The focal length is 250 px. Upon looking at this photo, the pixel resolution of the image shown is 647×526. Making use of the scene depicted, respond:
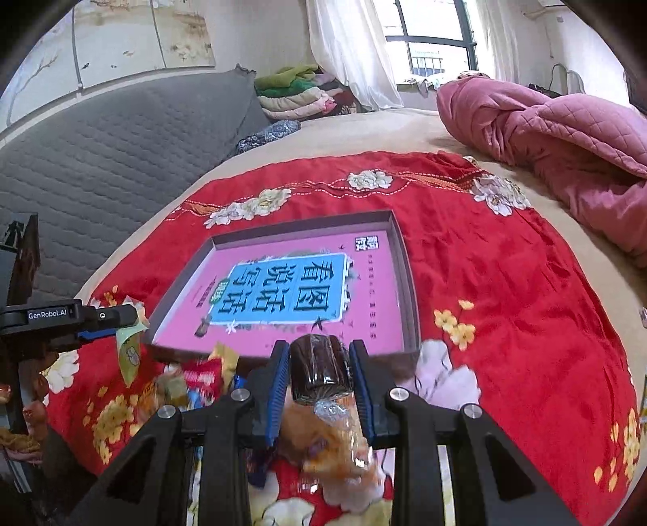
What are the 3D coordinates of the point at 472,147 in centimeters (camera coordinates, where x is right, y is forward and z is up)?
(46.4, 57.2, 41.6)

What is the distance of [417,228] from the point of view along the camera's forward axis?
32.5 centimetres

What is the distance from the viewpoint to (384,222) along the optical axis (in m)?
0.335

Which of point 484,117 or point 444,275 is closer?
point 444,275

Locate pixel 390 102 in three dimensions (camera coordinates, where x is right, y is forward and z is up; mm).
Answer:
(694, 1917, 1794)

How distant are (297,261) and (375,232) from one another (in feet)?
0.381

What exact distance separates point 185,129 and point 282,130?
1.858 feet

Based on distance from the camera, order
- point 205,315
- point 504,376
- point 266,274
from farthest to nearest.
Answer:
point 266,274, point 205,315, point 504,376

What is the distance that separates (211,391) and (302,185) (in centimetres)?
47.5

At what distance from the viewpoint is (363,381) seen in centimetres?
8.4

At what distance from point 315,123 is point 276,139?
13.97 inches

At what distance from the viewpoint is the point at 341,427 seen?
13.2 cm

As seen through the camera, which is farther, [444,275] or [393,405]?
[444,275]

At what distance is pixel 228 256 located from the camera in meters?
0.380

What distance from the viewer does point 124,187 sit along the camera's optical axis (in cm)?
59.3

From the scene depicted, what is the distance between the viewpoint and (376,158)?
0.551 meters

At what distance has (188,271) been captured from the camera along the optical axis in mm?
336

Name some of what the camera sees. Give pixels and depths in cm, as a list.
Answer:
- dark wrapped cake (318, 368): 9.9 cm
- pink book (291, 291): 28.6 cm
- open box (407, 283): 23.3 cm
